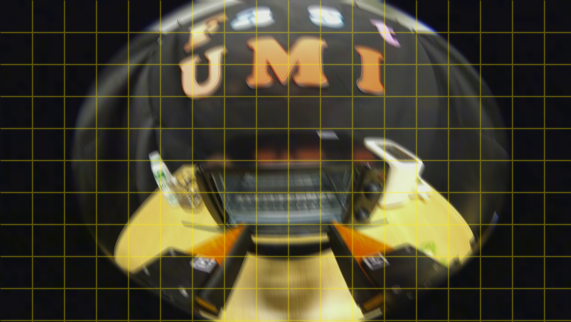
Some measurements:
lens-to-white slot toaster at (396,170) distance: 28.9 cm
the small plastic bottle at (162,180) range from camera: 31.6 cm
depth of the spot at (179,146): 75.8 cm
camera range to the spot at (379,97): 55.7 cm
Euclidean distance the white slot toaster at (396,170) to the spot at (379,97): 49.9 cm
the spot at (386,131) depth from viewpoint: 63.5 cm
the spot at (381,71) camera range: 48.8 cm
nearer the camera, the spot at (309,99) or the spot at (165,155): the spot at (309,99)
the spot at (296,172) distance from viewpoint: 20.4 cm
